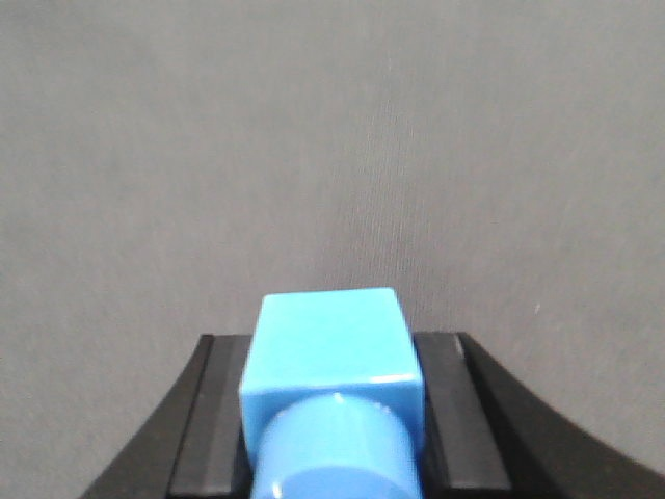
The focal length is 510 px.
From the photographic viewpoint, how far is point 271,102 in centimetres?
41.3

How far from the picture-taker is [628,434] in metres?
0.270

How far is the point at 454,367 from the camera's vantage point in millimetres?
99

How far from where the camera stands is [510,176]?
0.369 m

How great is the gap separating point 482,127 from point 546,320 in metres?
0.160

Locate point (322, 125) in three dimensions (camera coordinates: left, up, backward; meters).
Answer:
(0.008, 0.083, -0.399)

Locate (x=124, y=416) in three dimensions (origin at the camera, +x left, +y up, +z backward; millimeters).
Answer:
(112, -99, -281)

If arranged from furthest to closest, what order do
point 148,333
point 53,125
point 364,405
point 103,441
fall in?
point 53,125 → point 148,333 → point 103,441 → point 364,405

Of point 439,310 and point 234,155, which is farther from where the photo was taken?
point 234,155

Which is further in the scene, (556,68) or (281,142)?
(556,68)

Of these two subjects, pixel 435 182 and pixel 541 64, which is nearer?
pixel 435 182

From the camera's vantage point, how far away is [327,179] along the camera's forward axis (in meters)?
0.369

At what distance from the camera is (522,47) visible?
1.452ft

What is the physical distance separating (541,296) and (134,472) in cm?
28.7

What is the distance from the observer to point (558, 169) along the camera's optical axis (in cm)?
37.2

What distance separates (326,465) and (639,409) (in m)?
0.269

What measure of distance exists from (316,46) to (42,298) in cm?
29.0

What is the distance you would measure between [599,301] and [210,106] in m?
0.309

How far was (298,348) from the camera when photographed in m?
0.092

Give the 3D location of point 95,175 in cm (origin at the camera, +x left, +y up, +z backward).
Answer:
(17.2, 4.1, -37.6)

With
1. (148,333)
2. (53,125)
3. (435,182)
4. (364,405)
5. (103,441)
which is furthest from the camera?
(53,125)

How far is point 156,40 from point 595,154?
1.223ft

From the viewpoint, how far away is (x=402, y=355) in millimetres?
90
